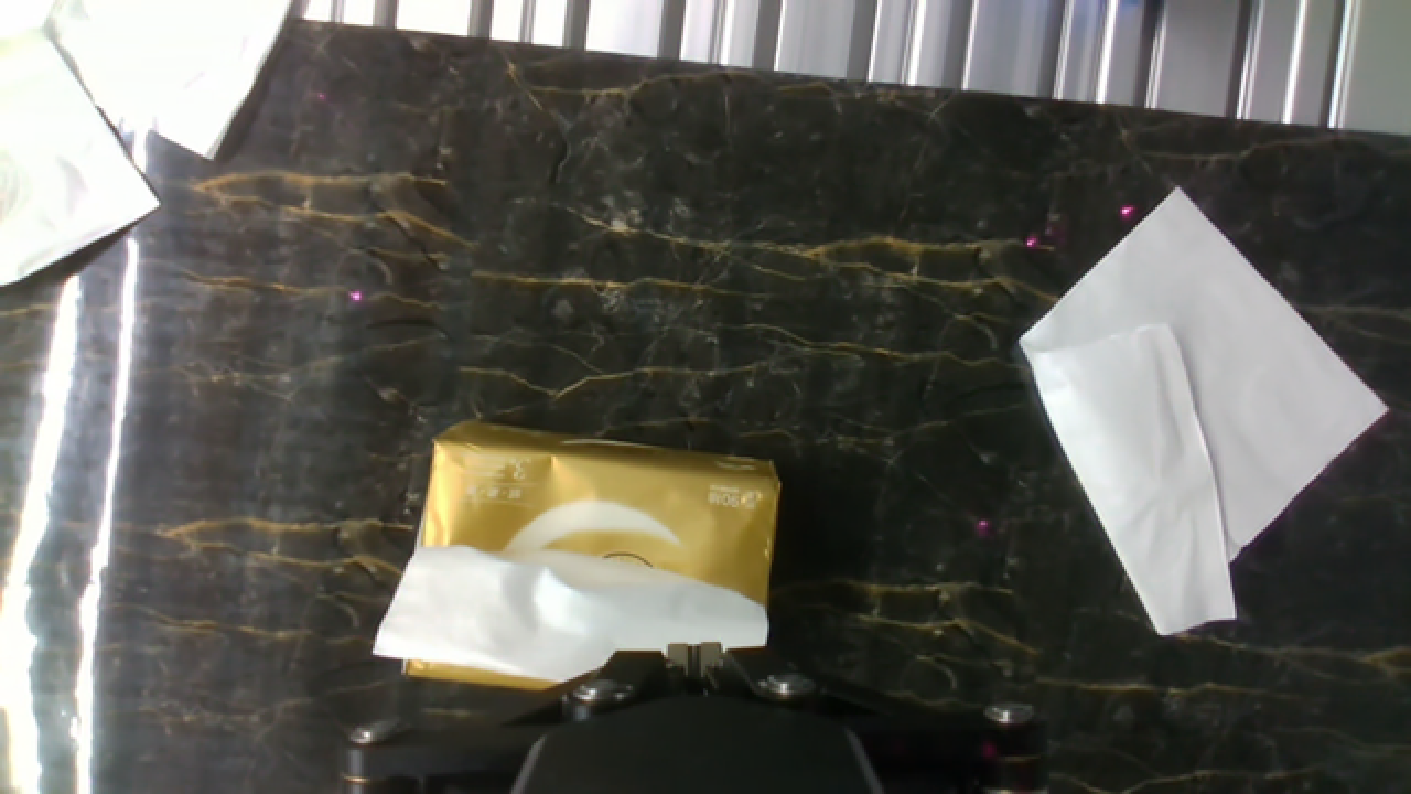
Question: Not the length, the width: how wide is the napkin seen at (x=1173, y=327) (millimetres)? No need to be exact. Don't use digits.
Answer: one hundred thirty-one millimetres

